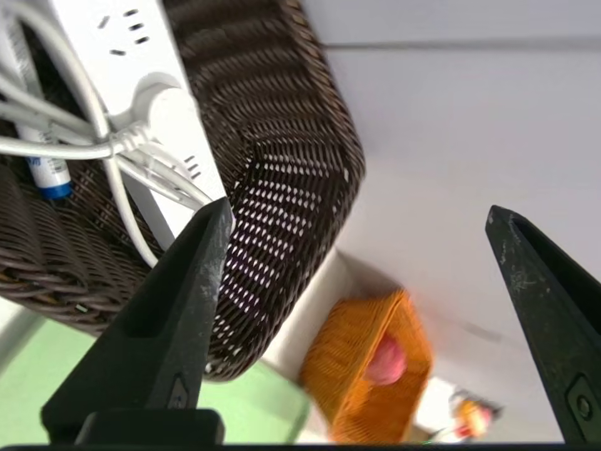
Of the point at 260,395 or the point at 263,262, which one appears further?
the point at 260,395

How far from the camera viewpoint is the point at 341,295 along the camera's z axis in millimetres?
563

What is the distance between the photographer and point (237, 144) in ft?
1.102

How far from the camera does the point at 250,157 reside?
1.140 ft

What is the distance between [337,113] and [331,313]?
12.77 inches

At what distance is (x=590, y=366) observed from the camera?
0.240ft

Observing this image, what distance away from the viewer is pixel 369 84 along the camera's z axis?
10.21 inches

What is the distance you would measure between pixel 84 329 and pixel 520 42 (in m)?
0.239

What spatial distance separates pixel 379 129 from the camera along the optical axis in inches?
11.50

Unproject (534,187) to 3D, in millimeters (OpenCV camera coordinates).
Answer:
(157, -25, 258)

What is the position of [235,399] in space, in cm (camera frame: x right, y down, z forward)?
(-6.7, 18.3, 42.7)

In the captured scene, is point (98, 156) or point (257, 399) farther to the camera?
point (257, 399)

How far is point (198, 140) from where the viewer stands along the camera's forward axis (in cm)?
24.9

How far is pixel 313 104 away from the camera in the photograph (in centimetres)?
27.8

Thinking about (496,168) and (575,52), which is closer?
(575,52)

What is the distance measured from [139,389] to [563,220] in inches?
11.59

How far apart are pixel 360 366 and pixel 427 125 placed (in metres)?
0.296
